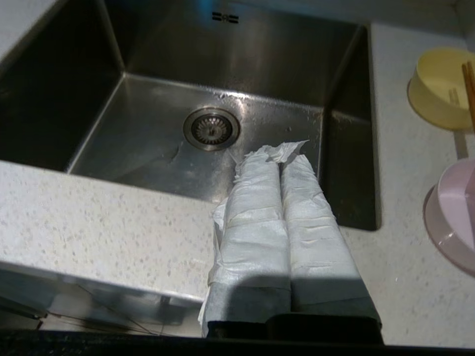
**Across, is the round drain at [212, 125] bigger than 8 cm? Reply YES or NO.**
YES.

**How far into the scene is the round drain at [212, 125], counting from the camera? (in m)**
The camera is 0.670 m from the round drain at [212, 125].

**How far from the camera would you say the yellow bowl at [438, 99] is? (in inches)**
Its depth is about 15.1 in.

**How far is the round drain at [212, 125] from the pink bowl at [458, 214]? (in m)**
Close to 0.474 m.

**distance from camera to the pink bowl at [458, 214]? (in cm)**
I'd estimate 33.1 cm.

